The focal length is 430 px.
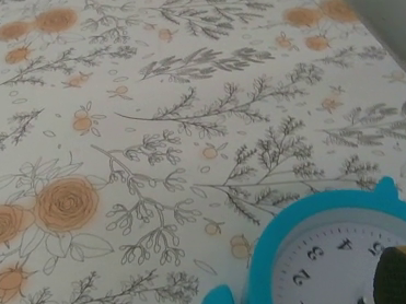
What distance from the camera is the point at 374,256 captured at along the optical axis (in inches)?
8.45

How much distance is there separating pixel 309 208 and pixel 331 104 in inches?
4.81

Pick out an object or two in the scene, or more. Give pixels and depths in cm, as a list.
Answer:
- blue alarm clock (356, 287): 20.7 cm

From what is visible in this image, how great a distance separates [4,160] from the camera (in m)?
0.283

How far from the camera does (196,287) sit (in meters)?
0.235

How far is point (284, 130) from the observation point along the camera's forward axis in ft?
0.989

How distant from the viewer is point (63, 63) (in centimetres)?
34.5

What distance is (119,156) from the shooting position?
287 millimetres

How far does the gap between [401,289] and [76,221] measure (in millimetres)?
201

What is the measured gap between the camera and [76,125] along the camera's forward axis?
11.92 inches

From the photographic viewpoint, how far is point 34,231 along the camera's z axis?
0.827ft

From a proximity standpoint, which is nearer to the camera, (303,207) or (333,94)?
(303,207)

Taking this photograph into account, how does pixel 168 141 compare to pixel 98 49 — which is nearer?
pixel 168 141

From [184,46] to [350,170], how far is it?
6.50 inches

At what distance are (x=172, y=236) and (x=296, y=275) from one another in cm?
7.5

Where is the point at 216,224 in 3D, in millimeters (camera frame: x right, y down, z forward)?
(8, 42, 257)

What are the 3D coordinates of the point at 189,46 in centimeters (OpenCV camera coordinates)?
(-1.1, -8.9, 35.8)

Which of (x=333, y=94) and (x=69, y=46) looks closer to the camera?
(x=333, y=94)
